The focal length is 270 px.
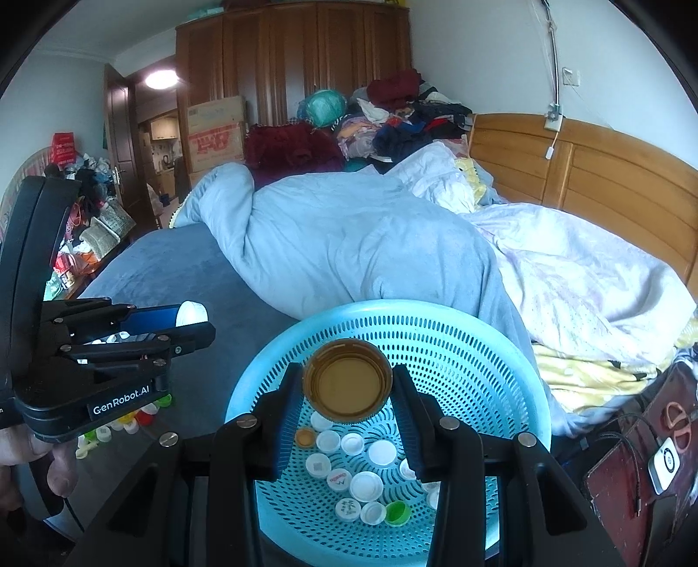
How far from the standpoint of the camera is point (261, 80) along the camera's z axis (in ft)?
4.831

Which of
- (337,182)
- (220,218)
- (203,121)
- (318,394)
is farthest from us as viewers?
(203,121)

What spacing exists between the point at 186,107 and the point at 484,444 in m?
2.366

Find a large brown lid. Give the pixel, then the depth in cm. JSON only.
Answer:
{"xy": [347, 380], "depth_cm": 11.1}

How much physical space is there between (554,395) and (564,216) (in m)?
0.550

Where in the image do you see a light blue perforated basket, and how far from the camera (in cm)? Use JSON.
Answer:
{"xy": [514, 349], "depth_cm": 28.9}

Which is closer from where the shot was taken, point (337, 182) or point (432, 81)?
point (337, 182)

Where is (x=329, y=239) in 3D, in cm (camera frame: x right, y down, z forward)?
(-3.7, -15.8, 67.3)

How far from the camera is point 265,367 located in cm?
32.3

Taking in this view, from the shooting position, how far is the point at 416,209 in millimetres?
803

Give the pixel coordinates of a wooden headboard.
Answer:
(589, 170)

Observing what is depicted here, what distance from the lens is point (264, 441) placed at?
0.235 feet

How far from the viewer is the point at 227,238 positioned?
73.2 centimetres

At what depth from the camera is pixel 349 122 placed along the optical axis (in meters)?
1.489

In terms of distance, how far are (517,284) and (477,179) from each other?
74.0 cm

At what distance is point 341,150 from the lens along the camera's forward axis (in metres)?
1.573

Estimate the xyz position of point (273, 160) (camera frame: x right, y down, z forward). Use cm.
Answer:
(-43.1, -86.4, 144.3)

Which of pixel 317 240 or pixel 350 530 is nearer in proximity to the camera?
pixel 350 530

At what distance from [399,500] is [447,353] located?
0.721ft

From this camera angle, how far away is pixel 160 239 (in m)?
1.064
